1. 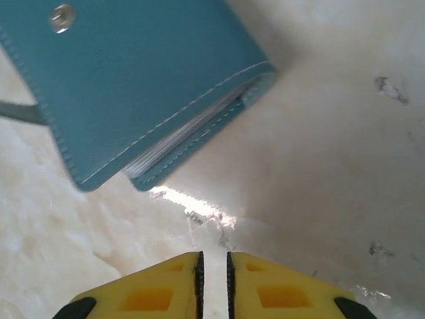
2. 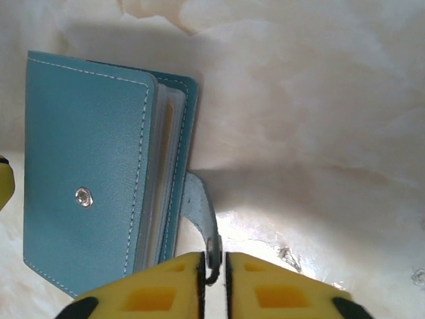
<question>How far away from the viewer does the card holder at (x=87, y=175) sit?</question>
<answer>116 mm</answer>
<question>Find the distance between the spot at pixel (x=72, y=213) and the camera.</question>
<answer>124 mm</answer>
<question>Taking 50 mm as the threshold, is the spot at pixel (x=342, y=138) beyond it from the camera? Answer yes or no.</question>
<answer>yes</answer>
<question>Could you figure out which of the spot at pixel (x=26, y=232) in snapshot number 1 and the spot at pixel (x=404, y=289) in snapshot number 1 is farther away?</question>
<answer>the spot at pixel (x=26, y=232) in snapshot number 1</answer>
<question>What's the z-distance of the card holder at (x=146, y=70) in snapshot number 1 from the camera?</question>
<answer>89 mm</answer>
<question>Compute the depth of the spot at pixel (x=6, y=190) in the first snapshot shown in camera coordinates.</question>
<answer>171 mm</answer>
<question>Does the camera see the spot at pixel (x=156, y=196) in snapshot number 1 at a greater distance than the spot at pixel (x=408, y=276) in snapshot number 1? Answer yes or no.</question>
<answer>yes</answer>
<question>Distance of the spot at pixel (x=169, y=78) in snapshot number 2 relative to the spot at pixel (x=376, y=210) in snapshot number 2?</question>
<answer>101 mm</answer>
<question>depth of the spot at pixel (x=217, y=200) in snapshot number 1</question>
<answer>120 mm</answer>
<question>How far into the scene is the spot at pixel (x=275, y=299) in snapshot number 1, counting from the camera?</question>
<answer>71 mm</answer>
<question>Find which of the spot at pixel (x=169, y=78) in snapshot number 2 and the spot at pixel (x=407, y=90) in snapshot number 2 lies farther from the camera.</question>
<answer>the spot at pixel (x=169, y=78) in snapshot number 2</answer>
